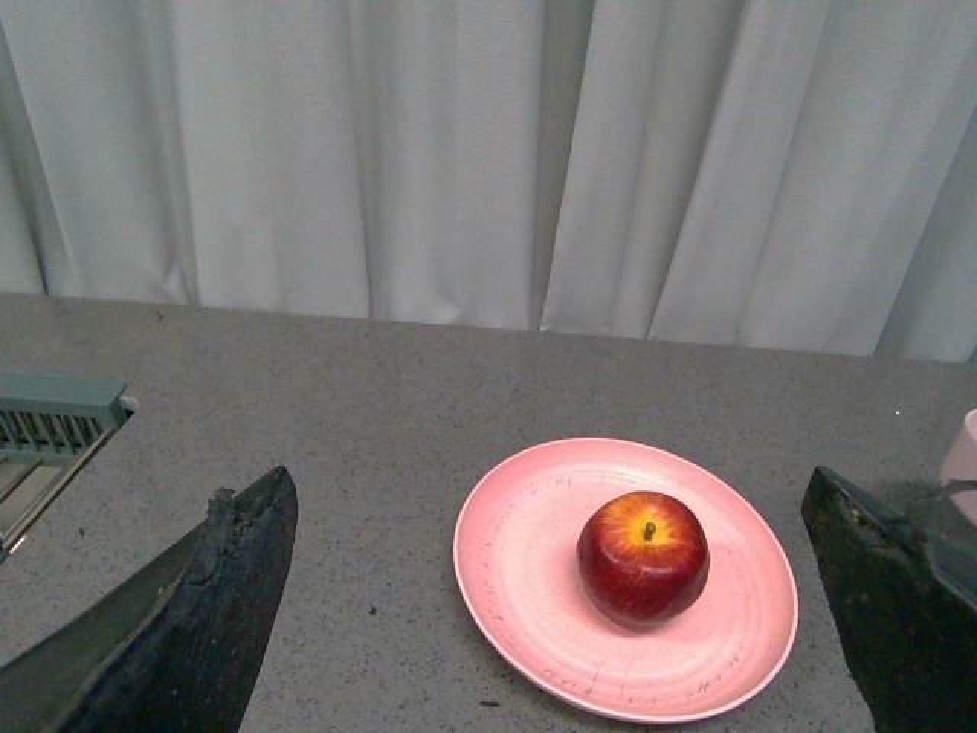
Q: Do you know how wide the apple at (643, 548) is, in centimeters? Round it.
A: 8 cm.
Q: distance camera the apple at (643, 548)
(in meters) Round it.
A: 0.36 m.
